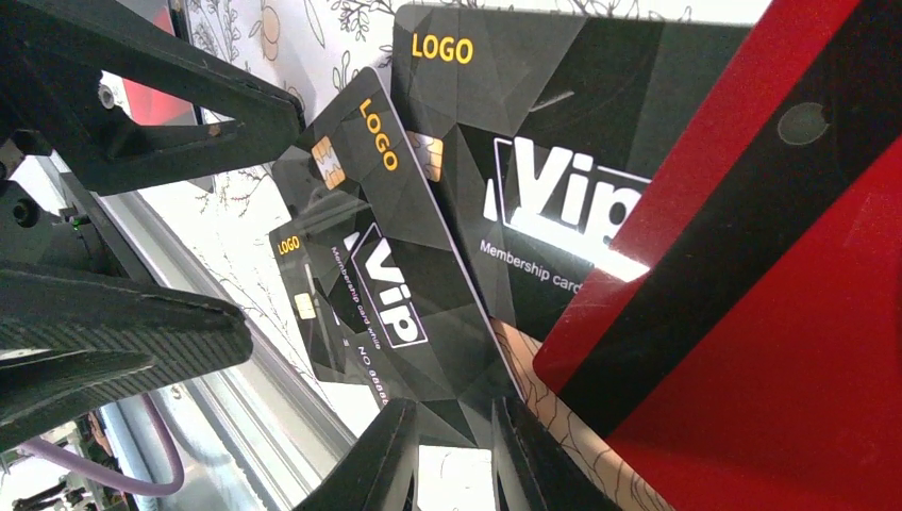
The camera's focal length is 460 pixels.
Input: In the direction the gripper is pointing, how far off is the black VIP credit card at pixel (x=393, y=322)?
1. 0.8 centimetres
2. 1.4 centimetres
3. 2.5 centimetres
4. 0.4 centimetres
Output: 3. 2.5 centimetres
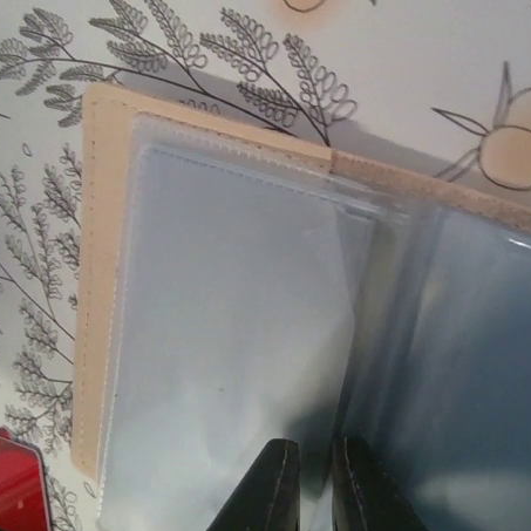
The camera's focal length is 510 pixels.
Input: In the direction the gripper is pointing, how far off is the tan folding card holder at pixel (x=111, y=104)?
1. 8.2 centimetres
2. 4.8 centimetres
Output: 2. 4.8 centimetres
